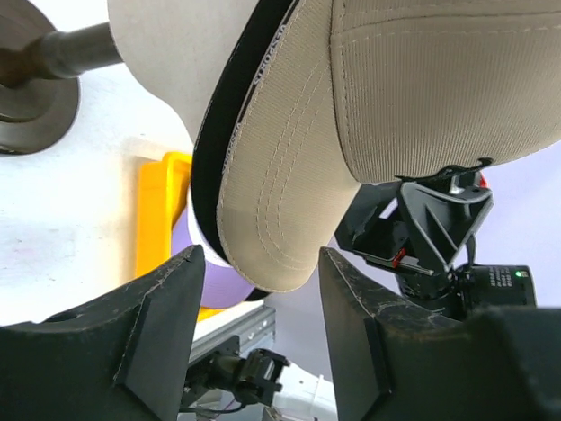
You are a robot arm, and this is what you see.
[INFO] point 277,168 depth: 14 centimeters
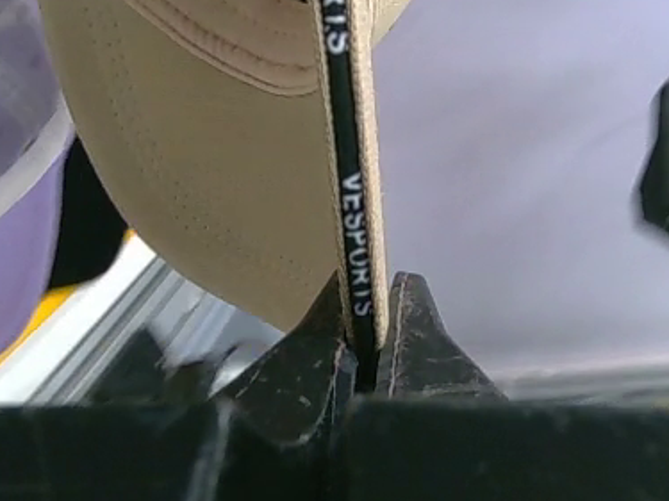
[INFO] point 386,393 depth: 8 centimeters
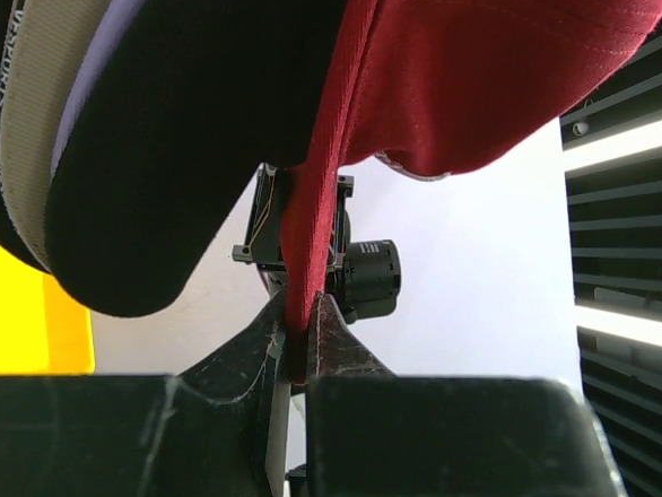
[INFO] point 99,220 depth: 12 centimeters
